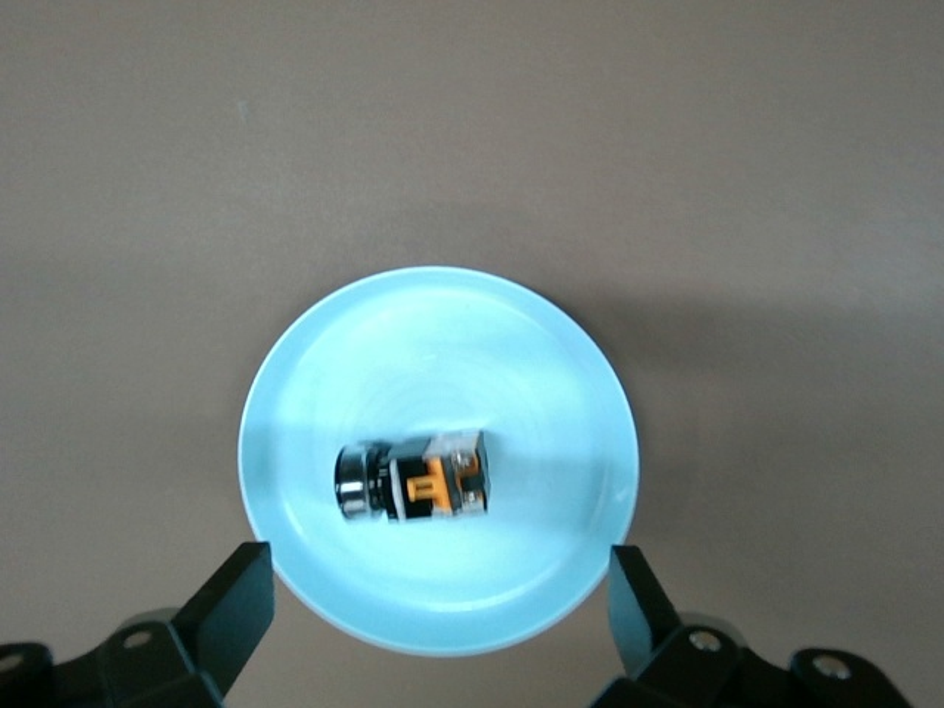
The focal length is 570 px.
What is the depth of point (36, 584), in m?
0.304
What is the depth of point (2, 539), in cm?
30.2
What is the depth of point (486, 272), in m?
0.270
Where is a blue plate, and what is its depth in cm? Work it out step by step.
Location: (415, 350)
Opposite edges: (239, 461), (636, 461)
Apparent size = 636 - 239 = 397 px
Real size ≈ 18.4 cm
Distance = focal length · real size / apparent size = 570 · 18.4 / 397 = 26.4 cm
